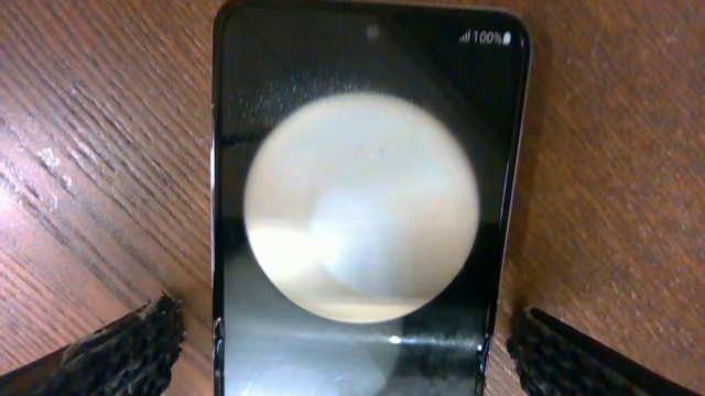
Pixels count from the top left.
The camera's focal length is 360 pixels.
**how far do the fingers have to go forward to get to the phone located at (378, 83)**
Approx. 0.5 inches

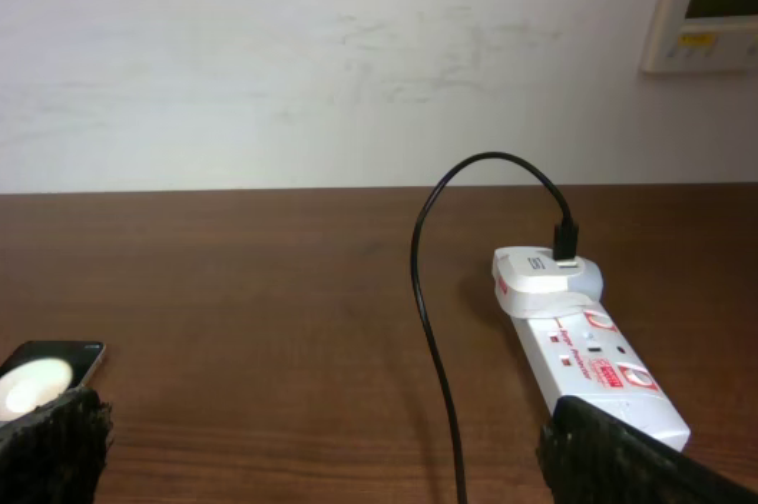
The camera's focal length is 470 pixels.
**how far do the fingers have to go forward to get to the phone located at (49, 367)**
Approx. 7.9 inches

